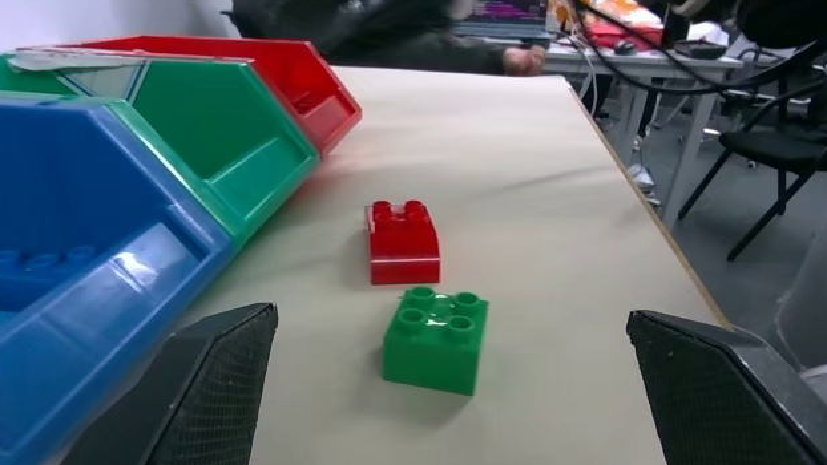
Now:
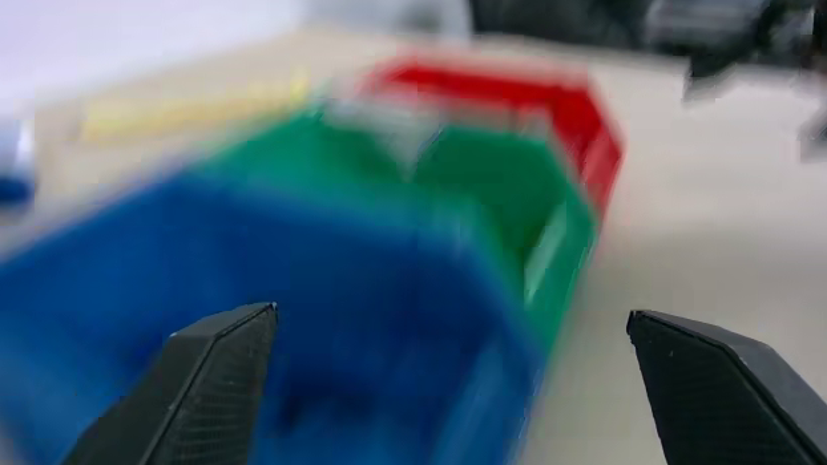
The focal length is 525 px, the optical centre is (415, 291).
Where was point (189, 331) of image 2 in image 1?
on the gripper
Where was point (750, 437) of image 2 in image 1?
on the gripper
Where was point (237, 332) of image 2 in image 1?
on the gripper
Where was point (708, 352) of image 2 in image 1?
on the gripper
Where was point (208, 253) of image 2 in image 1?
out of view
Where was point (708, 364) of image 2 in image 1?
on the gripper
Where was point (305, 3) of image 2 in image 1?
out of view
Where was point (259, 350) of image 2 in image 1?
on the gripper
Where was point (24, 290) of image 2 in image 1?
out of view
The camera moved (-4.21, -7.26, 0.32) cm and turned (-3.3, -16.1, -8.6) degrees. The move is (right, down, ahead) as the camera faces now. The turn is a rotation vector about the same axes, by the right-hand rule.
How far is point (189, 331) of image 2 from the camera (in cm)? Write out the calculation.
In image 1: it moves with the camera, so can't triangulate
Depth by eye ≈ 8.0 cm
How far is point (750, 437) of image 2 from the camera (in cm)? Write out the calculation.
In image 1: it moves with the camera, so can't triangulate
Depth by eye ≈ 6.6 cm
